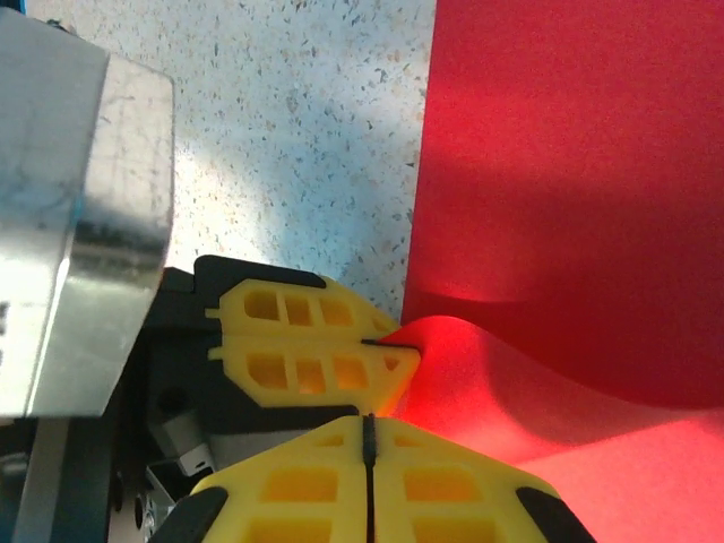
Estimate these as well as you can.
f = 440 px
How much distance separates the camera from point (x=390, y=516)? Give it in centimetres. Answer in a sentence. Point (x=390, y=516) sits about 5.6 centimeters away.
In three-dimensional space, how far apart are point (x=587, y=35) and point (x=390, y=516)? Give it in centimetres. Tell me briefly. Roughly 10.4 centimeters in a straight line.
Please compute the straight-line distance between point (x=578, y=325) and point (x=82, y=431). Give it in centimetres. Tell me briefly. ~11.1 centimeters
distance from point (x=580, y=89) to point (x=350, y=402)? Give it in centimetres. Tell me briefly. Approximately 9.2 centimeters.
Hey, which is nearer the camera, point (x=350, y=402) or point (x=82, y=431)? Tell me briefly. Point (x=82, y=431).
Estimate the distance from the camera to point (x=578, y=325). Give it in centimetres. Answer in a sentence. Point (x=578, y=325) sits about 10.8 centimeters away.
